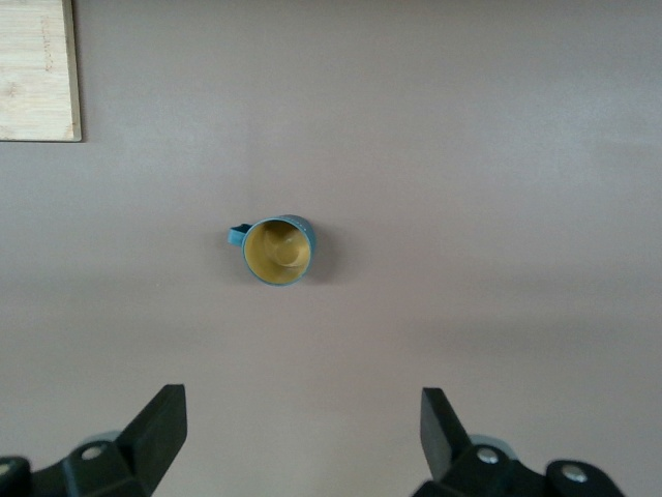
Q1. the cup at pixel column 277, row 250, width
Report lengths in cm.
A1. 8.8 centimetres

